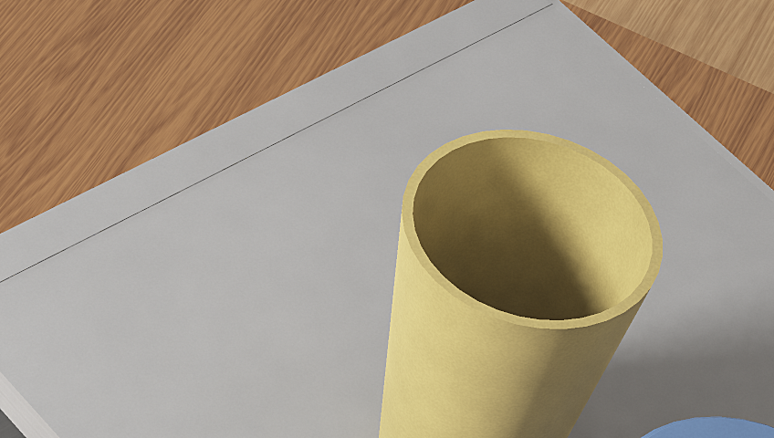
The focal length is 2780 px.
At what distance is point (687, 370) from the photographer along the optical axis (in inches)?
34.28

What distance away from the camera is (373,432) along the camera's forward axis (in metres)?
0.833

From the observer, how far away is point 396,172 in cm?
90.7

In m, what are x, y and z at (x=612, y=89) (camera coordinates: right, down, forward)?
(0.077, -0.044, 0.950)

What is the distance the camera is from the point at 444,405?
773 mm

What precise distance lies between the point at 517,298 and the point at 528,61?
0.154 m

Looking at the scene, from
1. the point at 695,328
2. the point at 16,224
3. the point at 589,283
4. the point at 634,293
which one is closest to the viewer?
the point at 634,293

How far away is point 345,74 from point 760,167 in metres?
0.911

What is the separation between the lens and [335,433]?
0.830 metres

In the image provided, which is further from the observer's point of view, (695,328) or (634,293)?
(695,328)

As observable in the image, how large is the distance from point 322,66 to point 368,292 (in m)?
0.938

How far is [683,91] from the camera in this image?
1842 mm

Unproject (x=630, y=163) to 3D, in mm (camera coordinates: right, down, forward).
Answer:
(81, -18, 928)

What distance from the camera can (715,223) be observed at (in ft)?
3.006

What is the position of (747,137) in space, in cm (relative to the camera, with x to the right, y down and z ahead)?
(23.6, -5.3, 182.3)

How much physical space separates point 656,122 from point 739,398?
4.66 inches

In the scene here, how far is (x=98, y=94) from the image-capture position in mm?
1748

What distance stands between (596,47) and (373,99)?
0.087 meters

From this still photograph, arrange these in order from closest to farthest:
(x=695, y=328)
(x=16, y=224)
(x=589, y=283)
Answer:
1. (x=589, y=283)
2. (x=695, y=328)
3. (x=16, y=224)

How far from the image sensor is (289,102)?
91.9 cm

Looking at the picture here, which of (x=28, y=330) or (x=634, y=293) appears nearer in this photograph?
(x=634, y=293)
